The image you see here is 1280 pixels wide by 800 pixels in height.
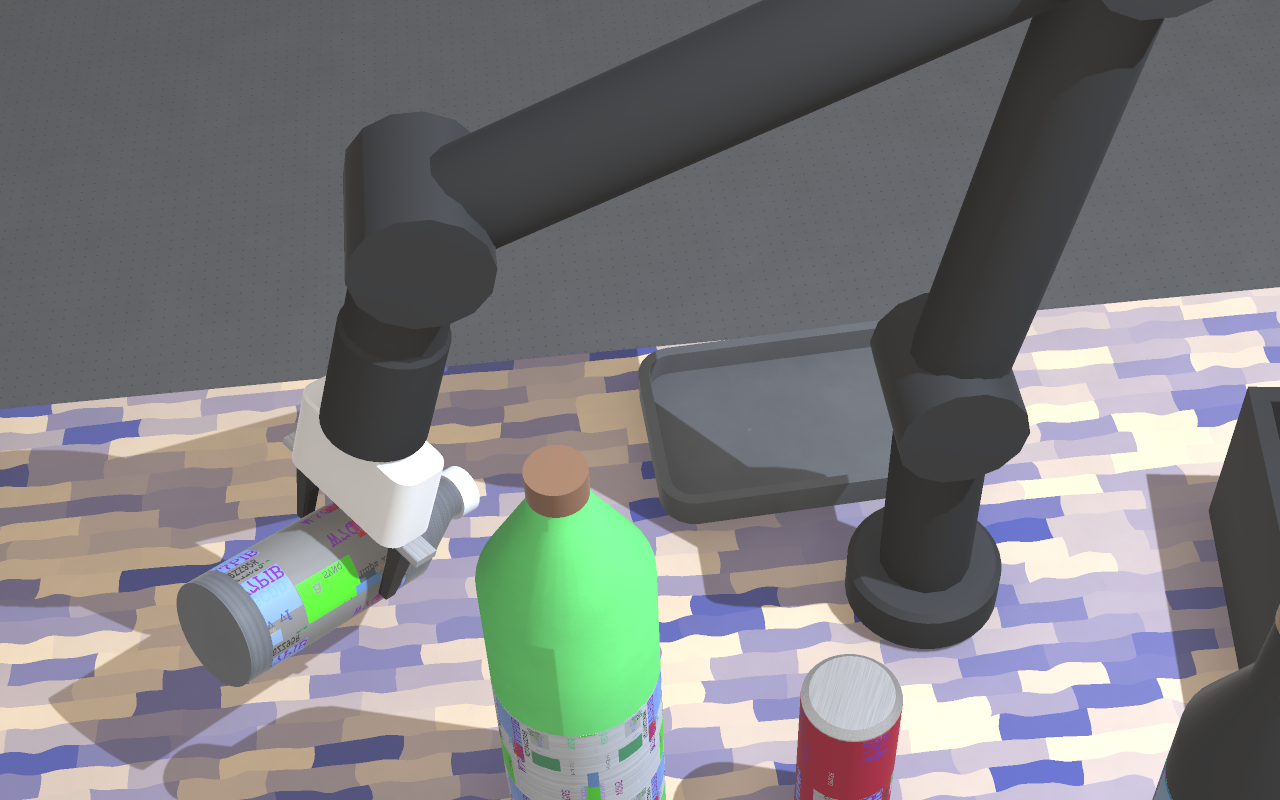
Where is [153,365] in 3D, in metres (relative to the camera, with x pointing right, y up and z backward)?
(-0.564, 0.040, -2.167)

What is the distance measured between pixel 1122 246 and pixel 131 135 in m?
1.27

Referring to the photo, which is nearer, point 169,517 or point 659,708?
point 659,708

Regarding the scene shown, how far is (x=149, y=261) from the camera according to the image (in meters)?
2.28

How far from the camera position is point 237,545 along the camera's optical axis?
121.5 centimetres

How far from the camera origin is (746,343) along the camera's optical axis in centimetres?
129.0

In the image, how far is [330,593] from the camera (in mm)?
1036

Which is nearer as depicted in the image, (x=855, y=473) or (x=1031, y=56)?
(x=1031, y=56)

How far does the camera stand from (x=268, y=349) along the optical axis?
2178 mm

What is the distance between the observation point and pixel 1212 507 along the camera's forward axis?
1199mm

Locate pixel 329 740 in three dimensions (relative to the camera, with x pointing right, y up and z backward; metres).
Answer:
(-0.185, -0.203, -1.115)

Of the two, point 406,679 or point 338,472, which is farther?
point 406,679

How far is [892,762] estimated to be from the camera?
1.00 metres

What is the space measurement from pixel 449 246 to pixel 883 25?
0.22 m

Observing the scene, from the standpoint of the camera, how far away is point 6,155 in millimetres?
2422

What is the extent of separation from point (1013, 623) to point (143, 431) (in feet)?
1.96

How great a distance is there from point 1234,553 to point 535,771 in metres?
0.46
